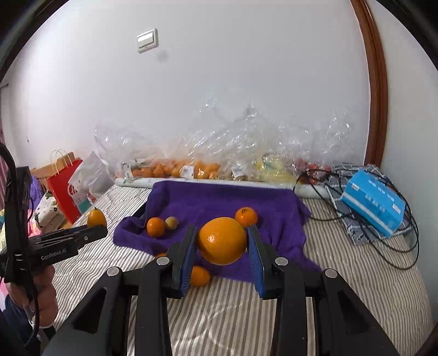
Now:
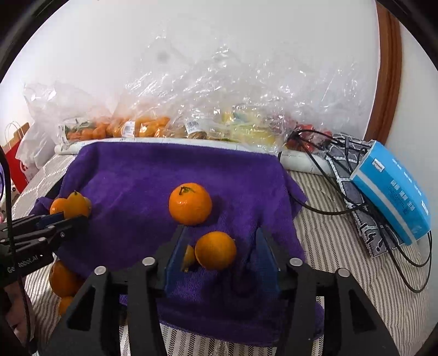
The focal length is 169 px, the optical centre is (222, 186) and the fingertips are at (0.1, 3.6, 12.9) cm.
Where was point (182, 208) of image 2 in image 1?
[243, 220]
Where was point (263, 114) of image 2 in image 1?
[283, 163]
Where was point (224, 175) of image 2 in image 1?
[261, 203]
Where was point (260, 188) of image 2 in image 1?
[283, 209]
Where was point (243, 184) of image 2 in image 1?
[273, 207]
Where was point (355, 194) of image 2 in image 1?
[344, 208]
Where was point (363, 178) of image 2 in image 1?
[347, 196]
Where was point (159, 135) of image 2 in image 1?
[212, 177]
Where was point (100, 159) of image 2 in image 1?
[171, 193]
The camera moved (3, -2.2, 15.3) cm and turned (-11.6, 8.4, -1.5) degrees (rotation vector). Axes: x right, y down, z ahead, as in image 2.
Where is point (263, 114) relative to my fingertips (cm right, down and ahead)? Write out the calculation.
Match in image 1: (283, 163)
Lens distortion: too large to triangulate
Depth by eye ≈ 25.4 cm
Right of the camera ≈ 6.8 cm
Down from the camera ≈ -11.9 cm
From the fingertips = (right, down, depth) - fingertips = (6.8, -11.9, 25.4) - (0.1, 3.6, 12.9) = (6.7, -15.5, 12.5) cm
Would the fingertips close on that exact spot? no
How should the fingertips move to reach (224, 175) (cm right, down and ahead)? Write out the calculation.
Match in image 1: (261, 203)
Lens distortion: too large to triangulate
Depth by eye ≈ 22.9 cm
Right of the camera = (x - centre x) · depth / focal length = (224 - 222) · 22.9 / 169 = 0.3 cm
Down from the camera = (y - centre y) · depth / focal length = (175 - 186) · 22.9 / 169 = -1.5 cm
From the fingertips = (right, down, depth) - fingertips = (0.3, -1.5, 22.9) - (0.1, 3.6, 12.9) = (0.2, -5.1, 10.0) cm
Would the fingertips close on that exact spot? no
